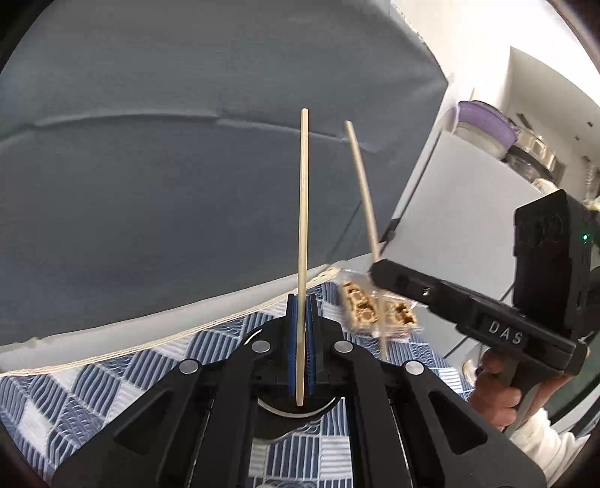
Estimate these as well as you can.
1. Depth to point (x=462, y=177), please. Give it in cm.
57.4
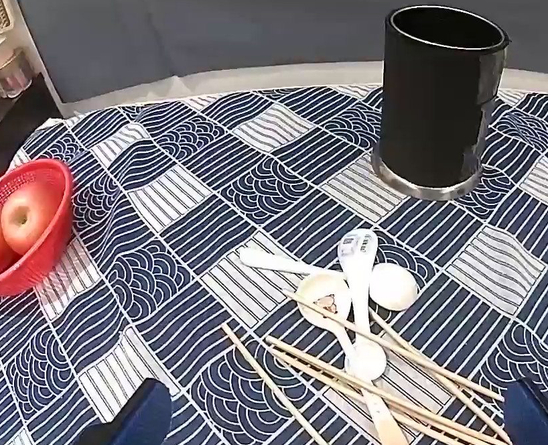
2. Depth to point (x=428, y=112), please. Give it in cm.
32.0
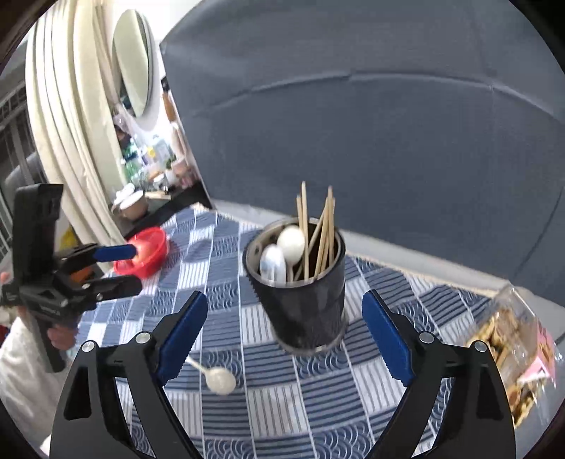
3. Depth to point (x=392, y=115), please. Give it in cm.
24.7
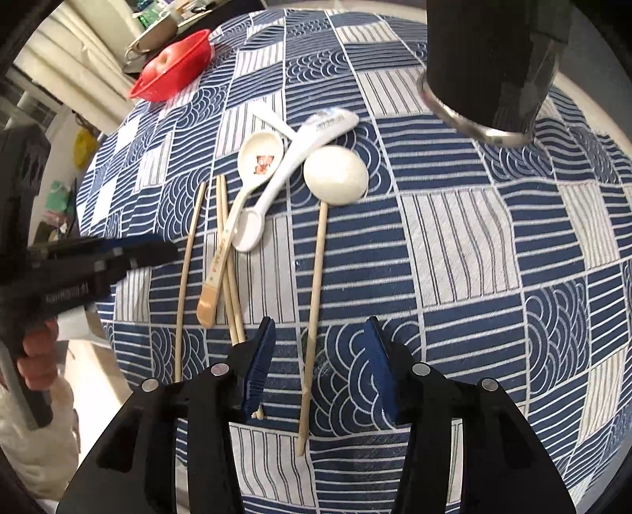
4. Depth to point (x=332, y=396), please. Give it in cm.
13.1
